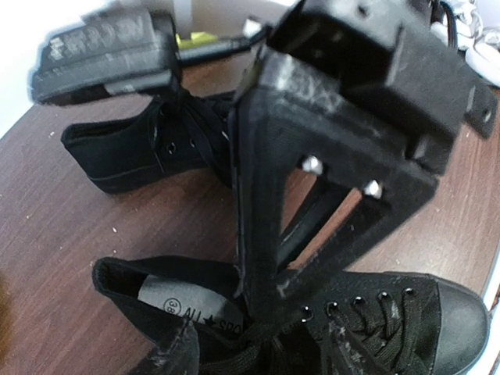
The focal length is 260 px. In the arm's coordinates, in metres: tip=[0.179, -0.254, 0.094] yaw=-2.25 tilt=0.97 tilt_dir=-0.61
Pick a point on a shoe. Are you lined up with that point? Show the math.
Shoe: pixel (423, 324)
Spot straight below the gripper: (264, 333)
Gap right in the picture ≈ 0.089 m
Gap up in the picture ≈ -0.004 m
Picture right, in the arm's axes = (cos(yaw), sin(yaw)) = (cos(-2.25), sin(-2.25)) = (-0.628, -0.778)
Picture up, in the arm's axes = (-sin(yaw), cos(yaw)) = (0.778, -0.628)
Move = gap right · picture right + gap up · picture up = 0.089 · (-0.628, -0.778) + (-0.004) · (0.778, -0.628) = (-0.059, -0.067) m
New position = tip + move = (0.179, -0.254) + (-0.059, -0.067) = (0.120, -0.321) m
Length of the move = √((-0.059)² + (-0.067)²) = 0.089 m
Lined up (within 0.02 m)? 0.089 ≥ 0.02, so no
